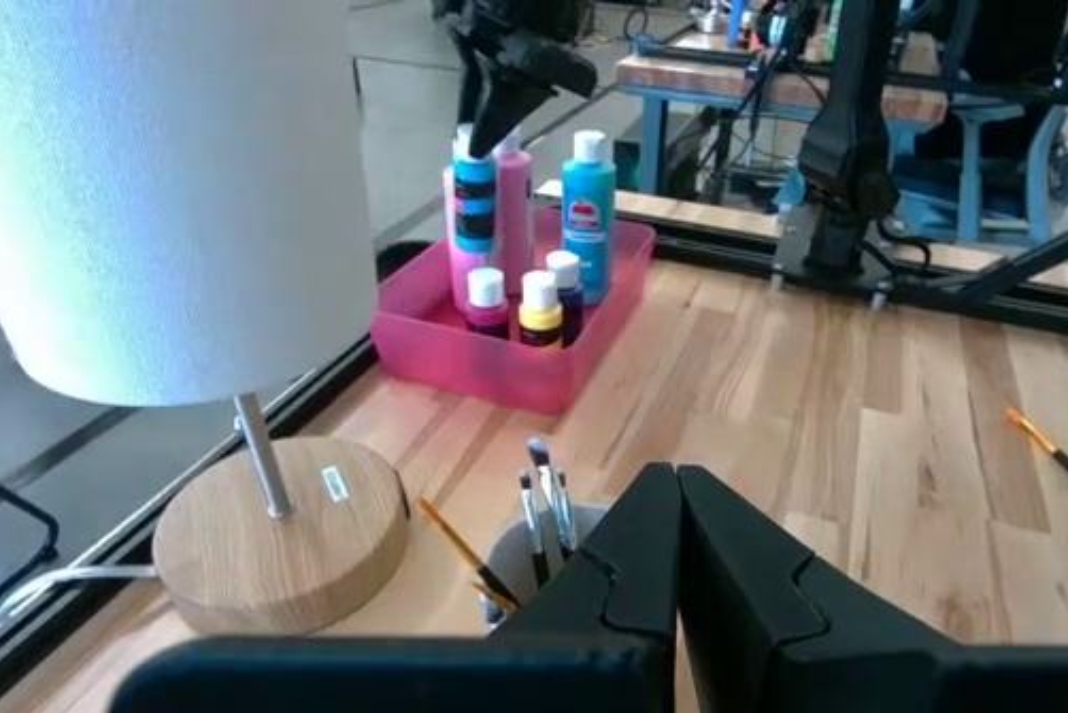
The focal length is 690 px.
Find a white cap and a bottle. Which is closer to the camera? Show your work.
White cap: pixel (562, 262), depth ≈ 55.2 cm
Bottle: pixel (588, 171), depth ≈ 62.3 cm
Compare the depths: 55.2 < 62.3
Closer: white cap
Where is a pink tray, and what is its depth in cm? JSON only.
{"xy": [435, 354], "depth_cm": 55.2}
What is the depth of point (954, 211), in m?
1.928
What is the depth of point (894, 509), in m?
0.482
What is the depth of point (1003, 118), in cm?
168.5
